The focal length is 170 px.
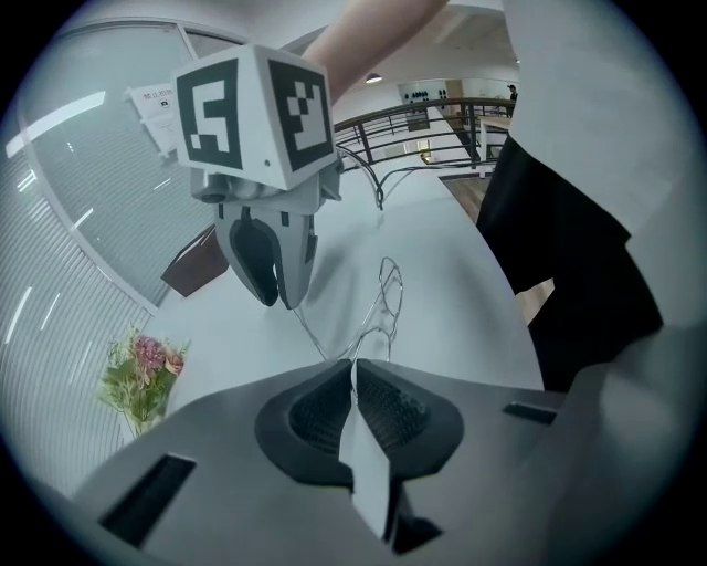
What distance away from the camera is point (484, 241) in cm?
17.3

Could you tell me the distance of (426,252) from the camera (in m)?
0.192

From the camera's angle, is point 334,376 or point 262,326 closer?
point 334,376

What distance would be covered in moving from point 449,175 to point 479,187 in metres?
0.466

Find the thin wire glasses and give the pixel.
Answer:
[389, 297]

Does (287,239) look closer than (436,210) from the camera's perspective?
Yes

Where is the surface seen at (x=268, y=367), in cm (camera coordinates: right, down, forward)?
(-9.1, 9.8, 16.0)

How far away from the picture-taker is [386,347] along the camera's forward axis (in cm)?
13.8

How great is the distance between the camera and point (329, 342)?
0.522ft

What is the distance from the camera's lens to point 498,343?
0.346 feet

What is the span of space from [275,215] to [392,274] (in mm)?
135

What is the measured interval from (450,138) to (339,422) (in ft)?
11.475

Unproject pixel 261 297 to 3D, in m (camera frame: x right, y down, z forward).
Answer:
(-0.092, 0.019, 0.157)

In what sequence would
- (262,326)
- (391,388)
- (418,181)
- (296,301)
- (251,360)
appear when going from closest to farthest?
1. (391,388)
2. (296,301)
3. (251,360)
4. (262,326)
5. (418,181)

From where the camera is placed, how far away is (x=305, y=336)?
0.172m

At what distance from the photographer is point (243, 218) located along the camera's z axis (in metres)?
0.115

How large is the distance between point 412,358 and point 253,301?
0.241 metres

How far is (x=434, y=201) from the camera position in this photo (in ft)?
0.845
